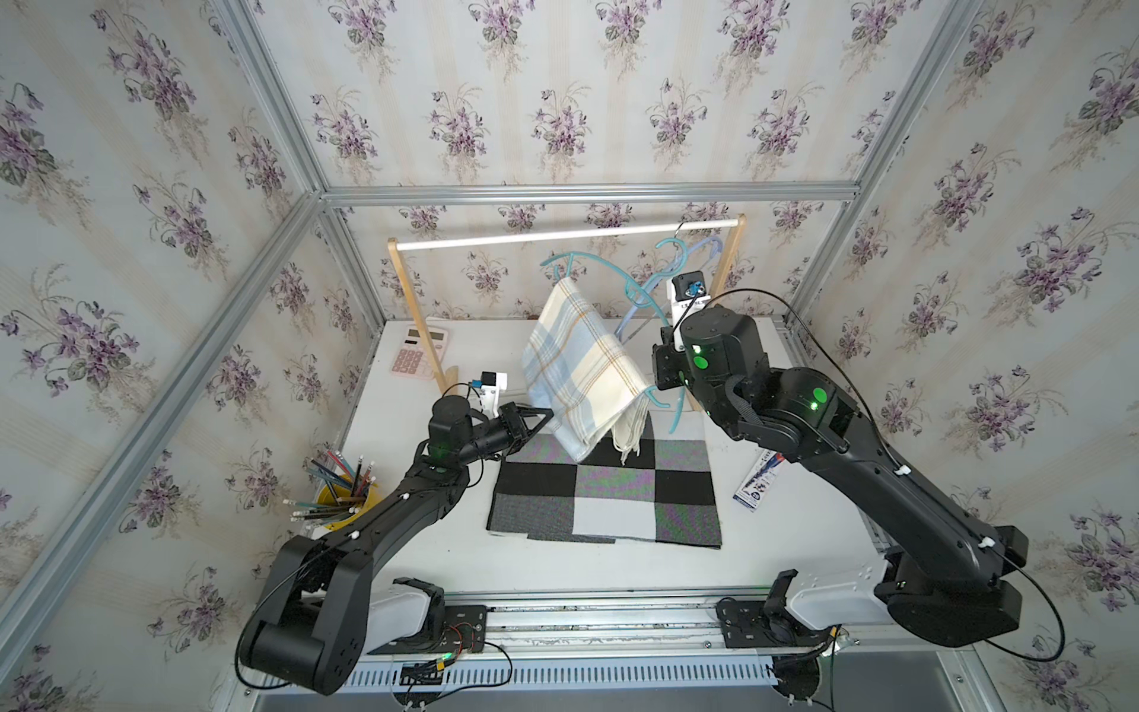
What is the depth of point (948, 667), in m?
0.733
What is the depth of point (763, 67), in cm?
80.9
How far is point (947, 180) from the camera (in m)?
0.787
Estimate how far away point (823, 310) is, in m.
1.162
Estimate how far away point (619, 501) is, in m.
0.892
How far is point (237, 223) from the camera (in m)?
0.756
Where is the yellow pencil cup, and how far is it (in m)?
(331, 489), 0.802 m
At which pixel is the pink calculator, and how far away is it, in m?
(411, 359), 1.117 m
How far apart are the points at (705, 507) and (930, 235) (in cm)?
67.7
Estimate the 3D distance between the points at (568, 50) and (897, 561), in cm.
93.2
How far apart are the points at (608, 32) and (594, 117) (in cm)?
14.2
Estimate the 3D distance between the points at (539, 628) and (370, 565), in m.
0.446
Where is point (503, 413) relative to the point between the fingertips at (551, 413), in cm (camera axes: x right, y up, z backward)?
-7.6, 1.0, 7.9
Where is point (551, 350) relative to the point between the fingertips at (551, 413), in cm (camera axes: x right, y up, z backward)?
0.2, 11.6, 1.5
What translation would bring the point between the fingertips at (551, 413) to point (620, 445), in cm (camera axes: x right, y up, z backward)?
12.7, -5.6, 1.6
